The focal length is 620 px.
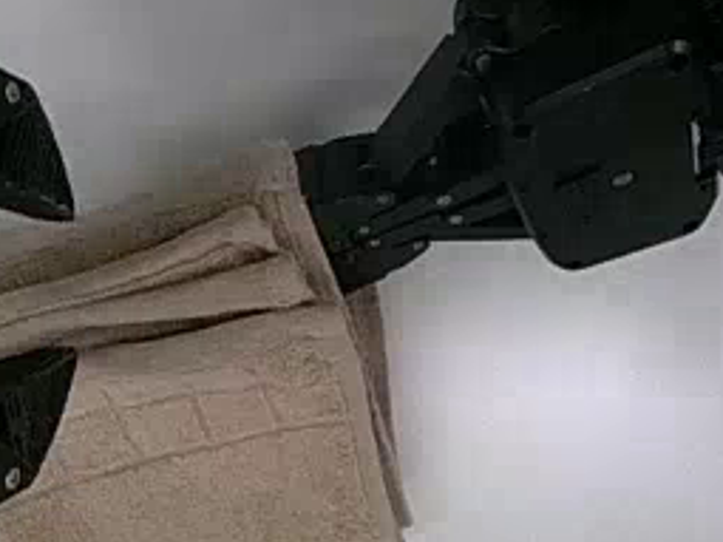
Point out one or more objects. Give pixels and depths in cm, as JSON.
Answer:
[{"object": "towel", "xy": [202, 469], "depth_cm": 24.8}]

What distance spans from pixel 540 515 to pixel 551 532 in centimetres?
1.8

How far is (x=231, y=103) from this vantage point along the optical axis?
228mm

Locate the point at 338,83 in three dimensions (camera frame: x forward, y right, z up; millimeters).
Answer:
(235, -9, 71)

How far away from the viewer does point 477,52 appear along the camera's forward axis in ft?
0.499

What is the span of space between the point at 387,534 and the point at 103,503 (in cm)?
12.5

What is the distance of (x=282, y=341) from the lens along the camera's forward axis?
0.706 feet

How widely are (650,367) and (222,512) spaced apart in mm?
225

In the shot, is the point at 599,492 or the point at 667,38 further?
the point at 599,492

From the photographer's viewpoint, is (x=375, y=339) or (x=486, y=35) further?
(x=375, y=339)

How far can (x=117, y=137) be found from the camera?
0.223 meters

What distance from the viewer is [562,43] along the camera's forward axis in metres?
0.149

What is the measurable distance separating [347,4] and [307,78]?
0.095 feet

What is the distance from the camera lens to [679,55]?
144mm

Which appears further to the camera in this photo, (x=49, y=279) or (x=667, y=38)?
(x=49, y=279)

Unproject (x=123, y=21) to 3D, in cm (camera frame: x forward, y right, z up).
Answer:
(20.8, -8.4, 8.8)

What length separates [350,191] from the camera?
0.633 ft

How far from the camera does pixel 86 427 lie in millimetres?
228
